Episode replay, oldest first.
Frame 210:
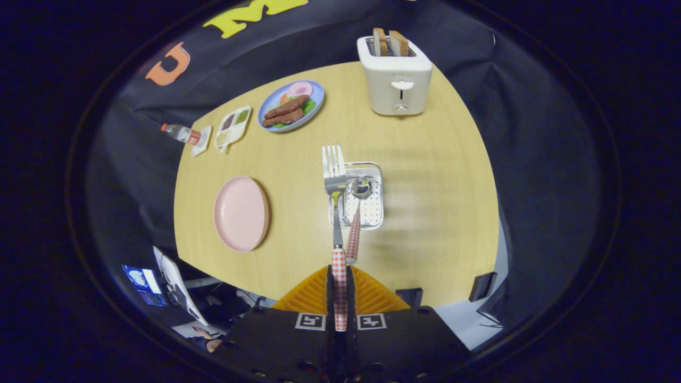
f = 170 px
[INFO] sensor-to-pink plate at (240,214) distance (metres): 0.383
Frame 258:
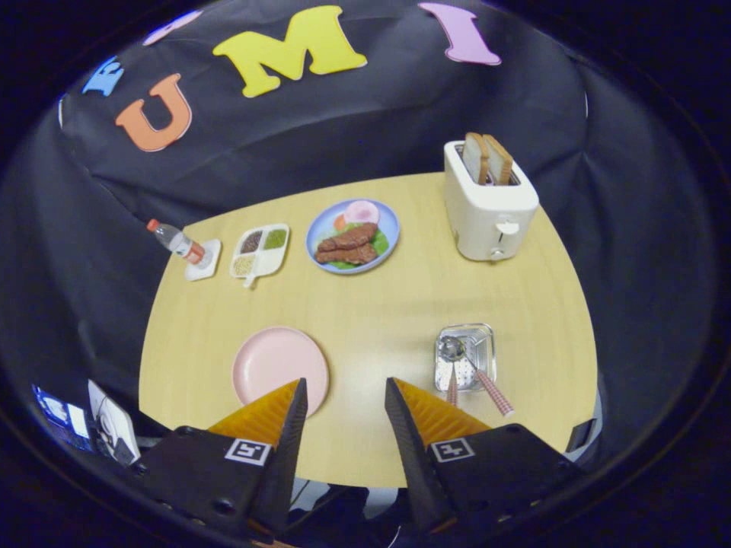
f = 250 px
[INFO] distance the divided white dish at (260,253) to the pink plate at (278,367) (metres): 0.309
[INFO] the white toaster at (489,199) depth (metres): 0.311
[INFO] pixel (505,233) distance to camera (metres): 0.320
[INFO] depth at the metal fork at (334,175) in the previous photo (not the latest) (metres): 0.163
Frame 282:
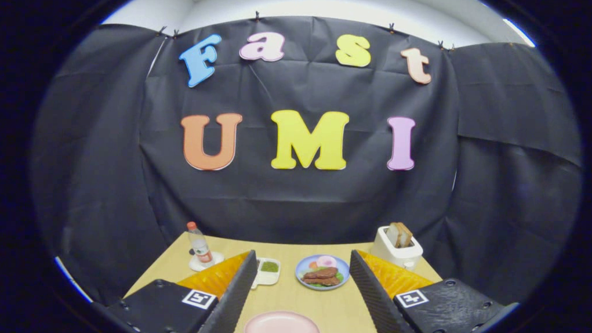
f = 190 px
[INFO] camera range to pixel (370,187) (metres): 0.882
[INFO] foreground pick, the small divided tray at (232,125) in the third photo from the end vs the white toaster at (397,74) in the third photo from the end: white toaster
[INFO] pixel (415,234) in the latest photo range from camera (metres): 0.908
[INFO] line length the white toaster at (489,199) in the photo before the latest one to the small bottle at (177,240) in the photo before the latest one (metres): 0.668
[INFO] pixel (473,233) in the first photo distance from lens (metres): 0.268
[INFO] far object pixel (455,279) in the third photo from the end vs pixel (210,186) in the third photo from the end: pixel (210,186) in the third photo from the end
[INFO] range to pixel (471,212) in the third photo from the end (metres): 0.277
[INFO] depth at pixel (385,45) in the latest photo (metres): 0.775
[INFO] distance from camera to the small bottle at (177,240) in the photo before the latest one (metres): 0.472
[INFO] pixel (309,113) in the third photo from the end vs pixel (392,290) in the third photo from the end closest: pixel (392,290) in the third photo from the end
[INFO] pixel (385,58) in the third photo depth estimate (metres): 0.787
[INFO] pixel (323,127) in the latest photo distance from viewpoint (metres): 0.840
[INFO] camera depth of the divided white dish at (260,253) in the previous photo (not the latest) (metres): 0.549
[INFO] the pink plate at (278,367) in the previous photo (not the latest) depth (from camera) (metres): 0.403
